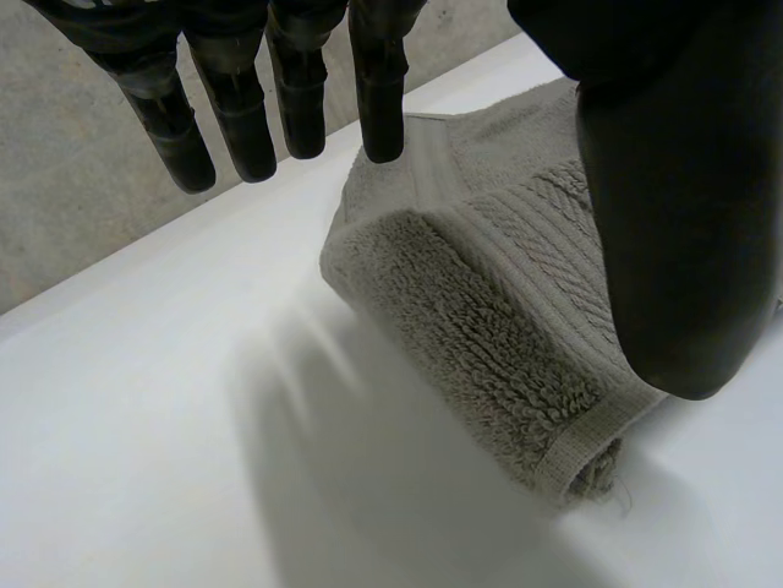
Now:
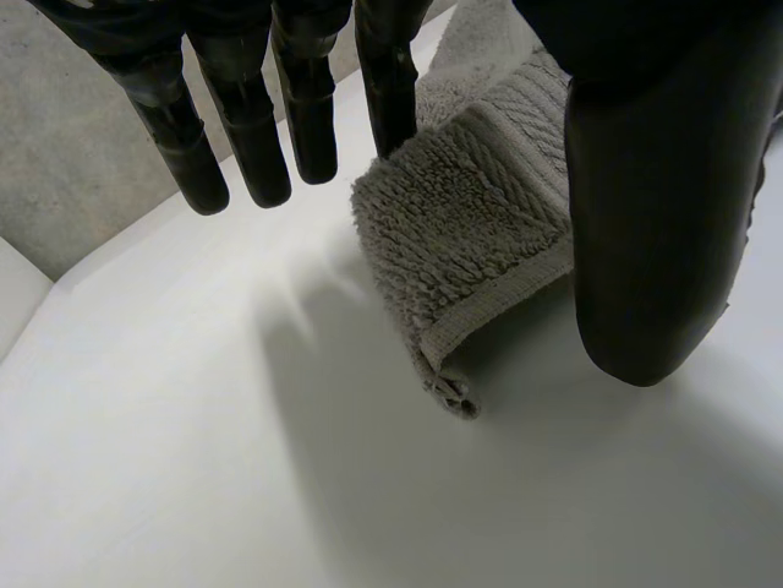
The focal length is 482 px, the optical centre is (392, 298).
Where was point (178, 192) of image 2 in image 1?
[105, 258]
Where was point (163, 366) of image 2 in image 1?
[55, 456]
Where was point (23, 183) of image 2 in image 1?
out of view
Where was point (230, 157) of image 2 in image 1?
[161, 228]
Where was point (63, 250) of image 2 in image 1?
out of view
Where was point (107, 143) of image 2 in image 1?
[36, 209]
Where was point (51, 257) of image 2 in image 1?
out of view
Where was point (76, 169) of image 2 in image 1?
[1, 231]
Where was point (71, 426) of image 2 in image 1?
out of view
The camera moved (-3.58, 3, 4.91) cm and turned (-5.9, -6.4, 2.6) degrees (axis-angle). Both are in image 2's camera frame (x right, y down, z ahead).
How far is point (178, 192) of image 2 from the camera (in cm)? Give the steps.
Same point in image 1: (105, 258)
Lens distortion: small
Without the rotation = (105, 258) rotated by (5.9, 6.4, -2.6) degrees = (168, 223)
Disparity in y = 223 - 192 = 31 px
Pixels from centre = 223 - 298 = -75 px
Depth = (focal length * move down - pixels from centre * move ahead) / disparity = (482 * 3 - (-75) * 4.91) / 31 = (1446 - (-368.25)) / 31 = 1814.25 / 31 = 58.5 cm
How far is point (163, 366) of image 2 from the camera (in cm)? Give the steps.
Same point in image 1: (55, 456)
Lens distortion: small
Without the rotation = (55, 456) rotated by (5.9, 6.4, -2.6) degrees = (143, 407)
Disparity in y = 407 - 366 = 41 px
Pixels from centre = 407 - 298 = 109 px
Depth = (focal length * move down - pixels from centre * move ahead) / disparity = (482 * 3 - 109 * 4.91) / 41 = (1446 - 535.19) / 41 = 910.81 / 41 = 22.2 cm
